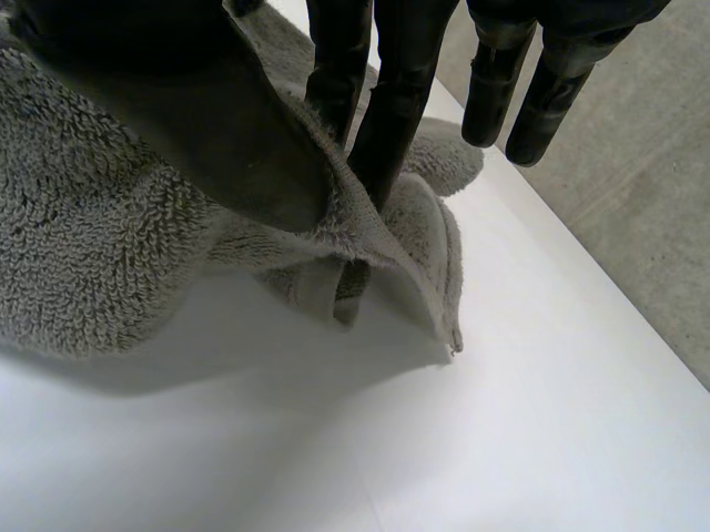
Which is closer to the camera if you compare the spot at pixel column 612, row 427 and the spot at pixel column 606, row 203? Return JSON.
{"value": "spot at pixel column 612, row 427"}
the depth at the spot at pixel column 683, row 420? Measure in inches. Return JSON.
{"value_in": 17}
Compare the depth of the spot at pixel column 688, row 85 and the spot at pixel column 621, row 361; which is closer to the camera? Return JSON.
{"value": "spot at pixel column 621, row 361"}
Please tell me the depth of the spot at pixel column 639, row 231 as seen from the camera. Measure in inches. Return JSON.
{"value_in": 23}
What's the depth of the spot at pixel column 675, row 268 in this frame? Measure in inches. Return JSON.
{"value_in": 22}
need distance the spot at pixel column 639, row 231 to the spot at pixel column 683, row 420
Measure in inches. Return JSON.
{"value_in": 10}
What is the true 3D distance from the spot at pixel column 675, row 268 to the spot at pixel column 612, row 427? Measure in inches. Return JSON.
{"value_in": 12}
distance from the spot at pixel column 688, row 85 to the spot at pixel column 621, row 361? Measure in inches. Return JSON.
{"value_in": 15}
